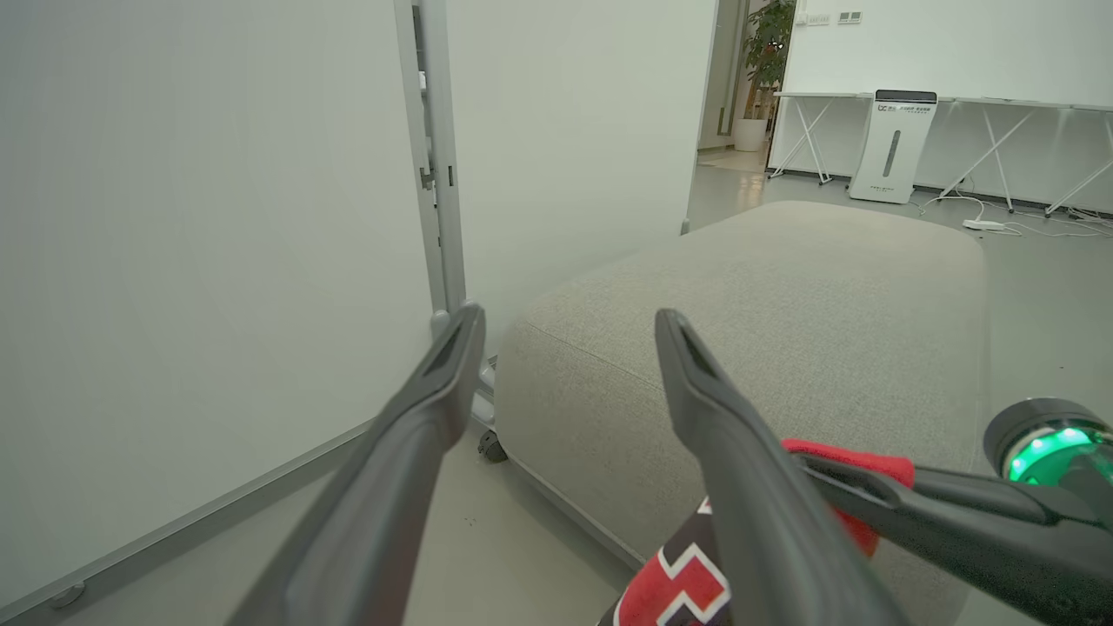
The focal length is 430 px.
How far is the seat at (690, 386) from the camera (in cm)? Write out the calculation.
Actual size ≈ 71.7 cm
Endpoints: (499, 435), (986, 311)
Size in pixels = √((986 - 499)² + (435 - 311)²) = 503 px
Distance from the camera = focal length · actual size / size in pixels = 430 · 71.7 / 503 = 61.3 cm
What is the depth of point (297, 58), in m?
0.51
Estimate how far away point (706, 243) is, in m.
0.79
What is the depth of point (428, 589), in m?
0.55
